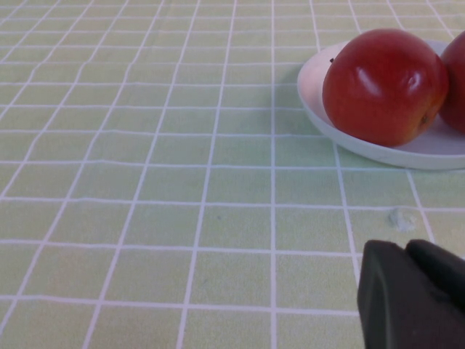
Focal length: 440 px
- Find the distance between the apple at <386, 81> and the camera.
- Roughly 28.4 cm from the viewpoint.
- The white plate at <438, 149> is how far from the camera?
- 32.7 cm, roughly.
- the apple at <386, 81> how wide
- 7.8 cm
